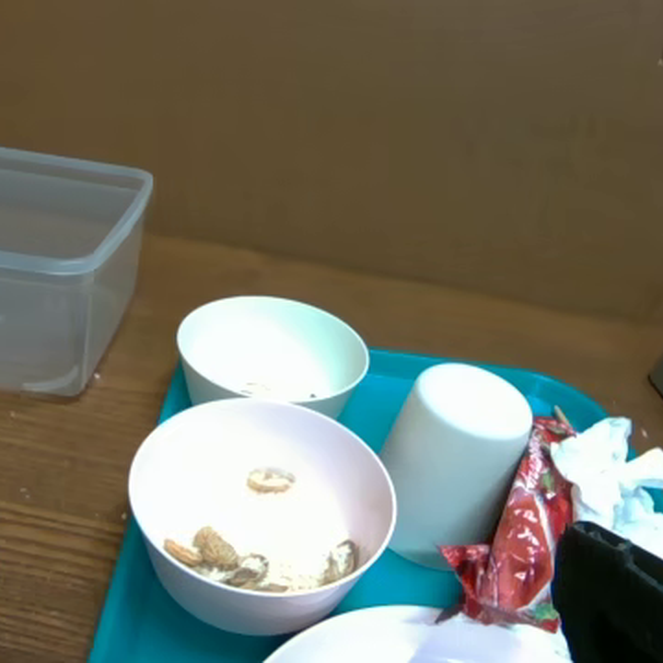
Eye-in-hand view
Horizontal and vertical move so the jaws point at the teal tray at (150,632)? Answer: Left 5.1 cm, then down 15.1 cm.
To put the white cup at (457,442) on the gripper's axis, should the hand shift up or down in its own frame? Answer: Down.
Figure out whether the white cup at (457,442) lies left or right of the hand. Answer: Right.
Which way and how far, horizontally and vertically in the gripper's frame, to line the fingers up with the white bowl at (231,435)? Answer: Left 2.1 cm, then down 11.2 cm.
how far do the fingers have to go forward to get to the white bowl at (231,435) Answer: 18.5 cm.
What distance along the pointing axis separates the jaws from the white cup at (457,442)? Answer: 15.6 cm.
